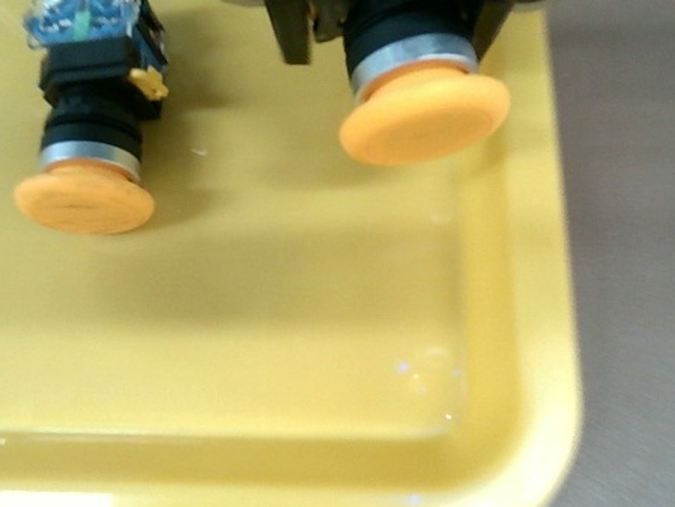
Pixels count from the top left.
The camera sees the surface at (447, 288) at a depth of 0.18 m.
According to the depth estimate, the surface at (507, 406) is 0.15 m from the camera.
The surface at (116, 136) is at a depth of 0.18 m.
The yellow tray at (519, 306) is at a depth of 0.15 m.
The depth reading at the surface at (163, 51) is 0.20 m.
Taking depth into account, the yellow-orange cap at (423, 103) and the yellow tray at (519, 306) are 0.06 m apart.
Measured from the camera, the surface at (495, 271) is 0.16 m away.
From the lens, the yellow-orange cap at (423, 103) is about 0.13 m away.
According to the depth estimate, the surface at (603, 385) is 0.17 m from the camera.
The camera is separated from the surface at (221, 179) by 0.20 m.
